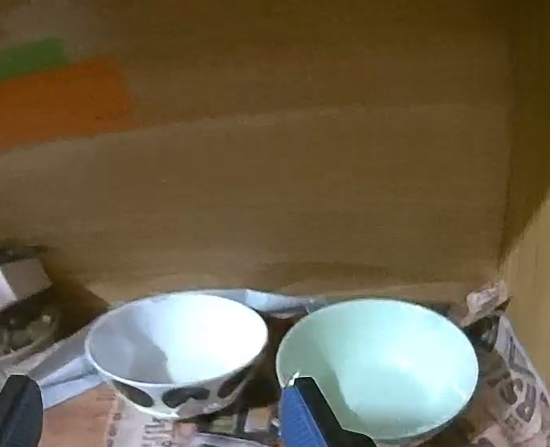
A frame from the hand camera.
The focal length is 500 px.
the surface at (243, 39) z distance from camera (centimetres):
36
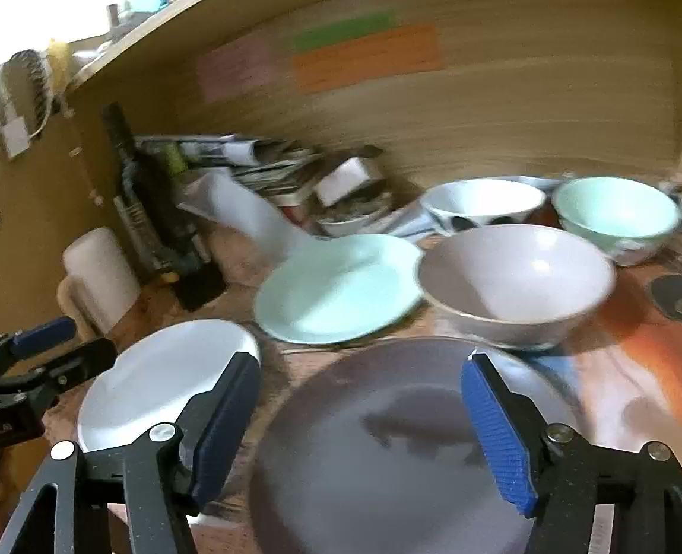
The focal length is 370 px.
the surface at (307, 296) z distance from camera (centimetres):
40
